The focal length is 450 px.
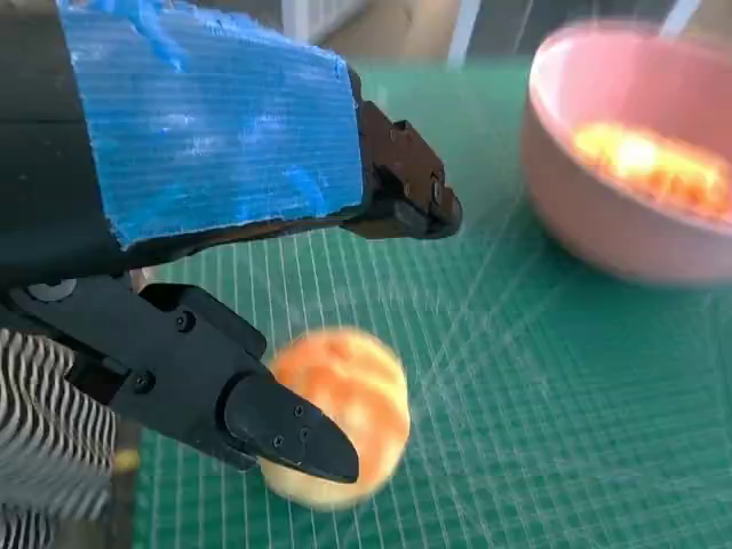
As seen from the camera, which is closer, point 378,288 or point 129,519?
point 129,519

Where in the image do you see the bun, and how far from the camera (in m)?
(344,413), 0.168 m

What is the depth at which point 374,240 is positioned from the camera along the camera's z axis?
276 millimetres

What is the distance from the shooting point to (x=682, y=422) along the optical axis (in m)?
0.229

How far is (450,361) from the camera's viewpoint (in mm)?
235

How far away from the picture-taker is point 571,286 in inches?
10.64

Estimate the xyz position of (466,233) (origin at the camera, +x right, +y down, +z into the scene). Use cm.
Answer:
(6.5, -2.8, 28.7)

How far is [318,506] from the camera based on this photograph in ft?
0.592

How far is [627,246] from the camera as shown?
0.221m

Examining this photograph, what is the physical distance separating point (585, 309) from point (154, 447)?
0.239 m

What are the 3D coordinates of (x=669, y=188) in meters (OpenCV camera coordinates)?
(0.174, -0.051, 0.253)

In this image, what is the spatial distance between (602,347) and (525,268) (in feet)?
0.202

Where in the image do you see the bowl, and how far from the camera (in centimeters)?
(618, 160), 26.3 centimeters

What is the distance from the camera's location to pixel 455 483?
0.663 feet

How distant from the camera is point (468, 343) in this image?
242 mm

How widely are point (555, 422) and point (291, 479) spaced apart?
134mm

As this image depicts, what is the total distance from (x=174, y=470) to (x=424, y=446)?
0.370ft
